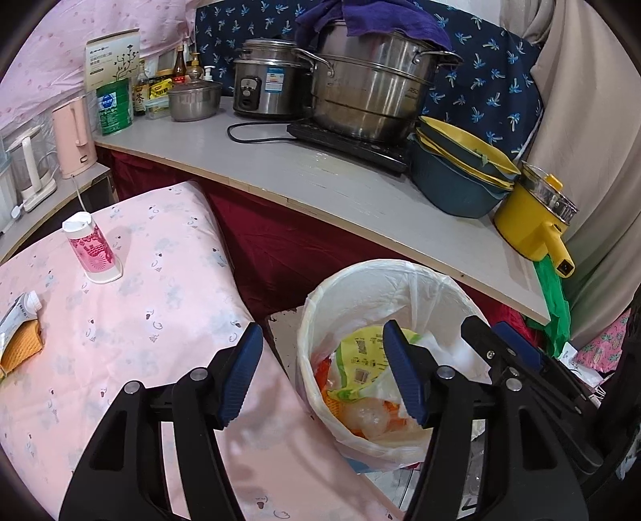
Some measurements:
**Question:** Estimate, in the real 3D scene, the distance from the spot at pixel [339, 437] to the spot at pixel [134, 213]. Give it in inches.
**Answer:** 16.5in

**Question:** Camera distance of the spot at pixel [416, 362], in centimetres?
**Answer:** 8.4cm

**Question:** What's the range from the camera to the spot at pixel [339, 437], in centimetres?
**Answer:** 16.1cm

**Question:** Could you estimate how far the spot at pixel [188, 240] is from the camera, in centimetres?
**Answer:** 29.4cm

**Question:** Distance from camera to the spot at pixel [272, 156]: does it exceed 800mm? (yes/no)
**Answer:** No

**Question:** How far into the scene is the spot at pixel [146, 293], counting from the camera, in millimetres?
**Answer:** 230mm

